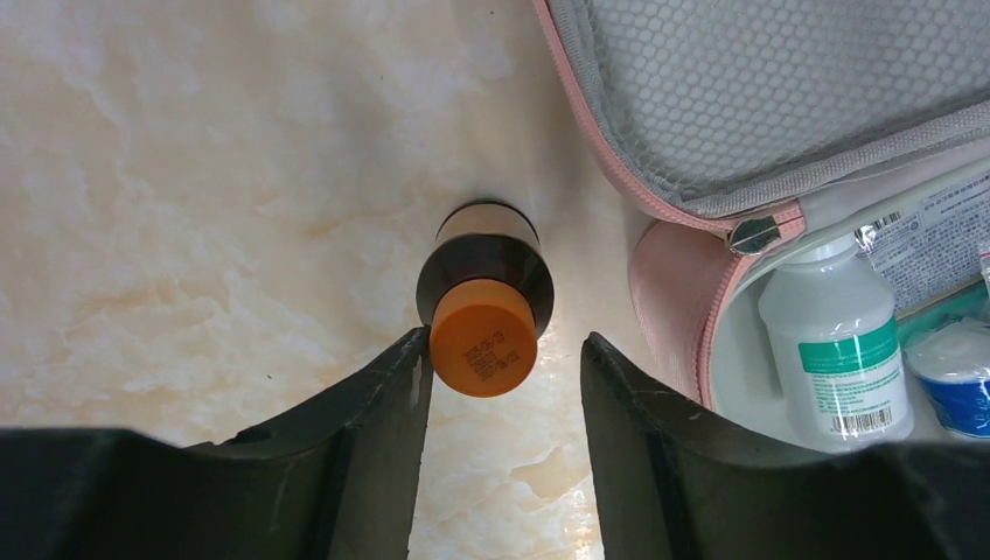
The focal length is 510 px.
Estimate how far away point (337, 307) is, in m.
0.231
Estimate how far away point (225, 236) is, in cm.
22.0
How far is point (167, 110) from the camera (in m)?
0.202
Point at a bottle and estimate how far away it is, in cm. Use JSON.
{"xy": [827, 300], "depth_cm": 18.3}
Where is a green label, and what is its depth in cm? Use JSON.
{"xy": [843, 356], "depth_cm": 18.5}
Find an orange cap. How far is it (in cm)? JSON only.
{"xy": [482, 335], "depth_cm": 12.9}
